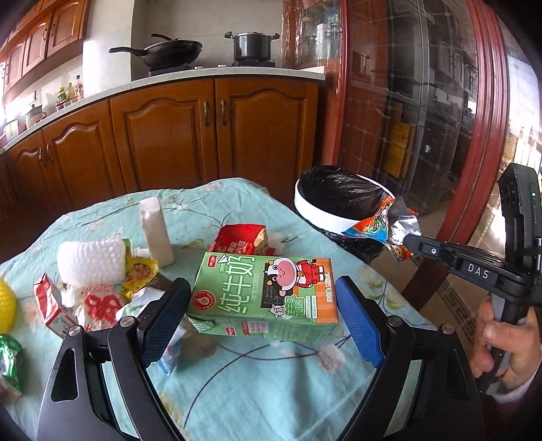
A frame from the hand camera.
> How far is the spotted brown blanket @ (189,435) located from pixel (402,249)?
not visible
> How far back from the lens is pixel (355,198)?
approximately 42.9 centimetres
> table visible? Yes or no?
yes
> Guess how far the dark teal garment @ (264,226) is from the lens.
dark teal garment not found
